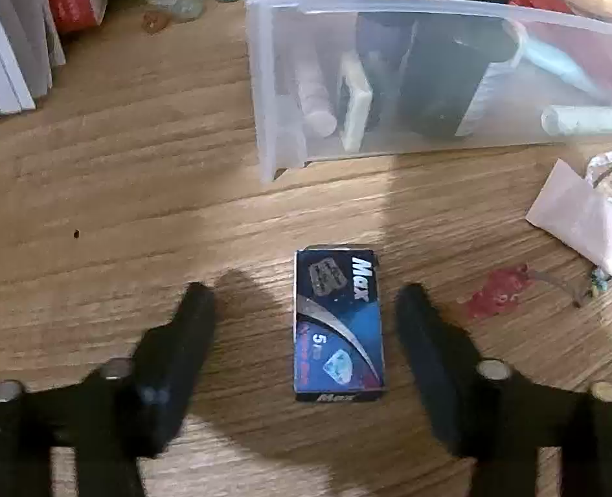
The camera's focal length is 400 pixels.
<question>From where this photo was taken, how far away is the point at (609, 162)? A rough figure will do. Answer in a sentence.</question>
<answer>The depth of the point at (609, 162) is 16 cm.</answer>
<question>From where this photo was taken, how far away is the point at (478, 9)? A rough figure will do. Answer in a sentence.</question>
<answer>The depth of the point at (478, 9) is 9 cm.</answer>
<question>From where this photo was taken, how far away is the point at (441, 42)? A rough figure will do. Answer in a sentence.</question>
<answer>The depth of the point at (441, 42) is 10 cm.</answer>
